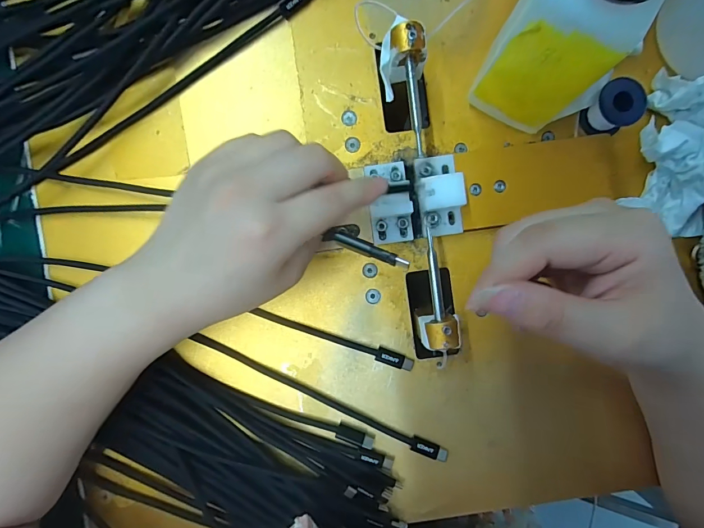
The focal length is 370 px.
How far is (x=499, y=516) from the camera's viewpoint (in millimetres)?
344

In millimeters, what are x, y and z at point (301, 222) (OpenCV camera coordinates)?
(-23, -19, 172)

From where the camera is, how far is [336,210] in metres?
0.184

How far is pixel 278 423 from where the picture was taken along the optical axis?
250 mm

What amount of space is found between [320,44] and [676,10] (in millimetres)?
222

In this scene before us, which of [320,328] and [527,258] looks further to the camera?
[320,328]

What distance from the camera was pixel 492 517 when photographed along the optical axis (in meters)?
0.343

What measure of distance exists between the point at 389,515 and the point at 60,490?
0.695 ft

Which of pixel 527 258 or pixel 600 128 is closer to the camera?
pixel 527 258

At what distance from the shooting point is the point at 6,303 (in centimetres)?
25.1

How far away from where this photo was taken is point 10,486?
0.690ft

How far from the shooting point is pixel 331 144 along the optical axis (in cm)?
25.4

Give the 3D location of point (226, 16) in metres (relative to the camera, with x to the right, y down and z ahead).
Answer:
(-0.081, -0.161, 0.252)

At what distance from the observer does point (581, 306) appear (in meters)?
0.134

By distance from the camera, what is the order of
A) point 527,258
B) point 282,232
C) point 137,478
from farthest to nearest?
point 137,478, point 282,232, point 527,258

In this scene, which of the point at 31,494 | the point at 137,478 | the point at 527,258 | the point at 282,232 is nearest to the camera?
the point at 527,258

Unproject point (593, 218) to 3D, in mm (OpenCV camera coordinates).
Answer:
(94, -17, 141)

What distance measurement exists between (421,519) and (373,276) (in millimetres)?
173

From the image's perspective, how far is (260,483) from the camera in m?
0.243

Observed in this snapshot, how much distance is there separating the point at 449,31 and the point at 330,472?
303 mm

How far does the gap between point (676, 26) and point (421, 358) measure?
0.264 meters

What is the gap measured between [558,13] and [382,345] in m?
0.198

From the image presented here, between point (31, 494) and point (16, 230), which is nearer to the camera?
point (31, 494)
